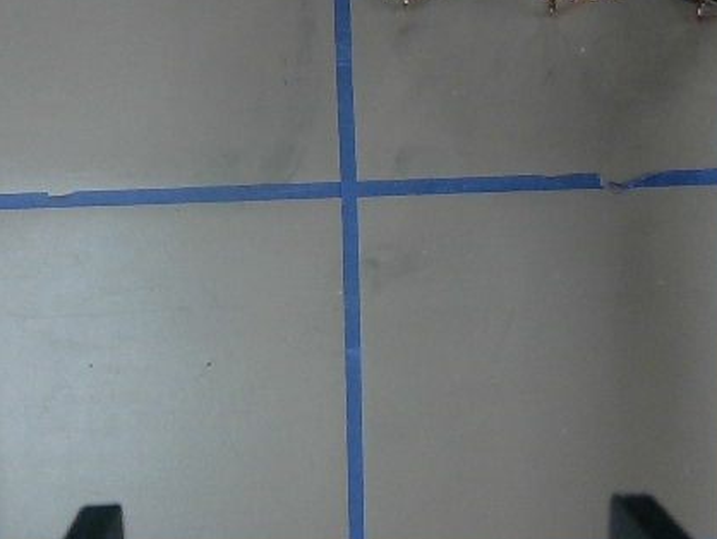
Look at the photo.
From the lens, the spot at pixel (436, 515) is about 527 millimeters away.
As the crow flies, the spot at pixel (436, 515) to the spot at pixel (335, 12) is 325 millimeters.
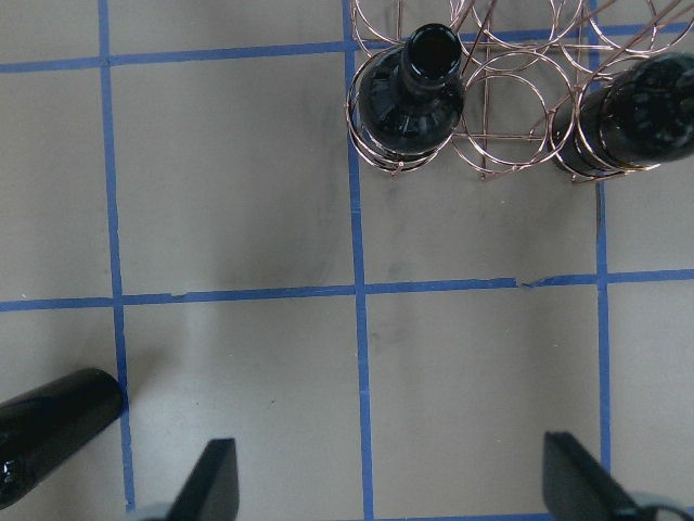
From the lens, the spot at pixel (254, 110) is about 493 millimeters away.
As the crow flies, the spot at pixel (168, 300) to the spot at pixel (345, 446) is 231 millimeters.
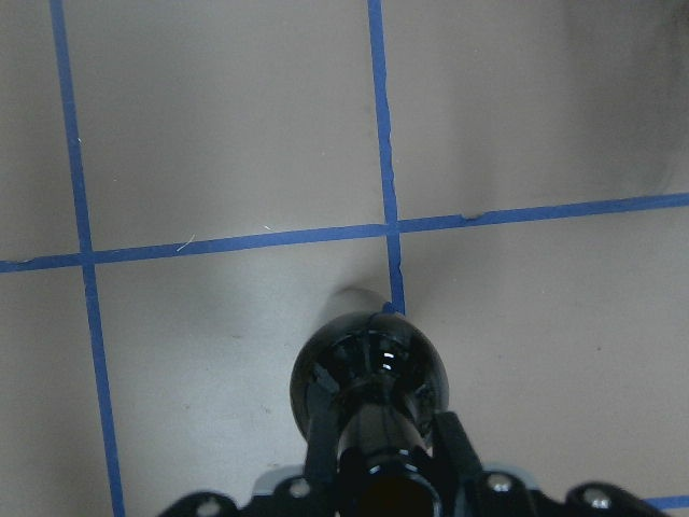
From the lens, the spot at pixel (461, 471) is about 123 millimeters away.
As the crow flies, the spot at pixel (390, 425) to the spot at pixel (210, 303) is 269 millimeters.
